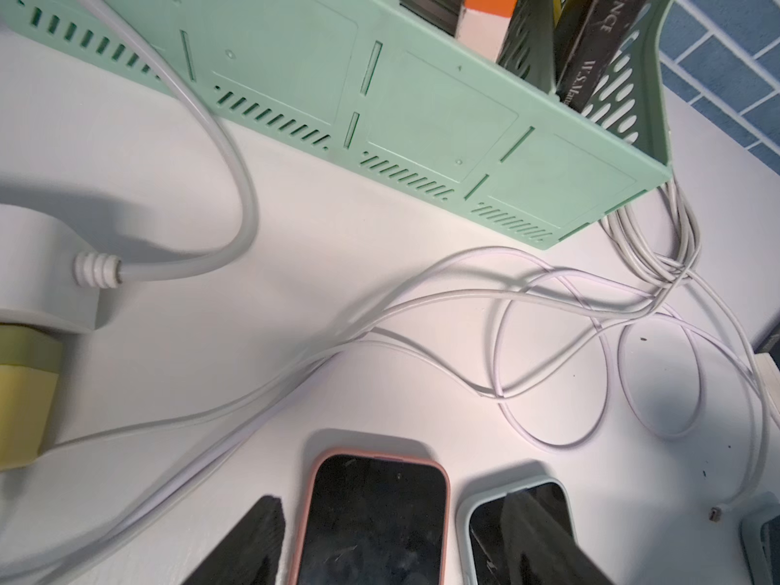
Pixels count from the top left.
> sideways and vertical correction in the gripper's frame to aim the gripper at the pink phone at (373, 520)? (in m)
0.010 left and 0.065 down
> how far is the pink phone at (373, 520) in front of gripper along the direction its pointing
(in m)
0.033
